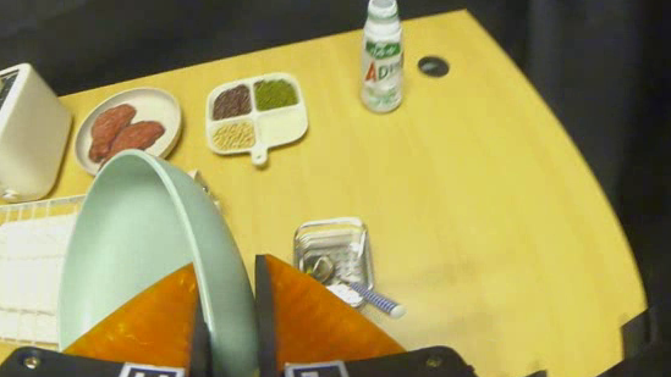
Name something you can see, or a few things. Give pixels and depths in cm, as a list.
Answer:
- small metal basket (333, 247): 44.7 cm
- striped-handled spoon (361, 289): 41.3 cm

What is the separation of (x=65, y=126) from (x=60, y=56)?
0.20 meters

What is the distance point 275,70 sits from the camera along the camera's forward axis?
2.133ft

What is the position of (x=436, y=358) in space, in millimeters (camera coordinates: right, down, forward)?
(26, 48, 87)

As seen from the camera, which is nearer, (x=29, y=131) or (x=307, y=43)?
(x=29, y=131)

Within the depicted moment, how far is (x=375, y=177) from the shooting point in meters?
0.53

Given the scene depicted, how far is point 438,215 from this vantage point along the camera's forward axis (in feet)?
1.64

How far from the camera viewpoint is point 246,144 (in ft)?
1.83

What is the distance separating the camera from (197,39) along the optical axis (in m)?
0.71

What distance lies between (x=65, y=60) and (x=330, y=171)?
61.2 centimetres

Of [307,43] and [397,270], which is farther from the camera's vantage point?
[307,43]

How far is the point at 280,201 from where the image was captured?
520 mm

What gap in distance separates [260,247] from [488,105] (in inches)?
16.12

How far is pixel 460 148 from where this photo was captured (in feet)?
1.80

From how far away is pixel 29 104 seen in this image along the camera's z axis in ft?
1.59

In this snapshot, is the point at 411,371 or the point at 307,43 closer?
the point at 411,371

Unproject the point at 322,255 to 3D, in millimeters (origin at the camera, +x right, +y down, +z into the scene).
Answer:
(-12, 86, 442)

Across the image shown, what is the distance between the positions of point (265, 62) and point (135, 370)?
2.181 ft
